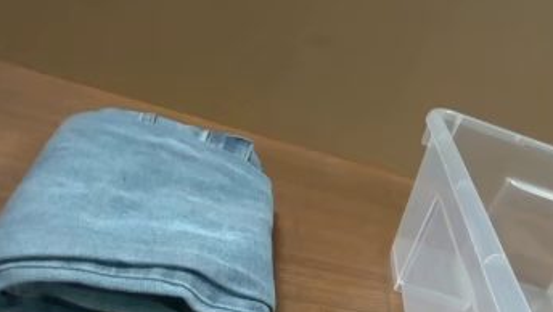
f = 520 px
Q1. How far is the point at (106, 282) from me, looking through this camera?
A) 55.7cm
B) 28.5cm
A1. B) 28.5cm

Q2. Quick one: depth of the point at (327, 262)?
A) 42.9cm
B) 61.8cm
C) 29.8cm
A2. A) 42.9cm

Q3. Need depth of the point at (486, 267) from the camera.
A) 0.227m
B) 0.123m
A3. A) 0.227m

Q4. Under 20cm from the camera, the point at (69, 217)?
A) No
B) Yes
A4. A) No

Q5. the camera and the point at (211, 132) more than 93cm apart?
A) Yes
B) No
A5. B) No

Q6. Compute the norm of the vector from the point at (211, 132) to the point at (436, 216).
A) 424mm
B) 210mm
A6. B) 210mm

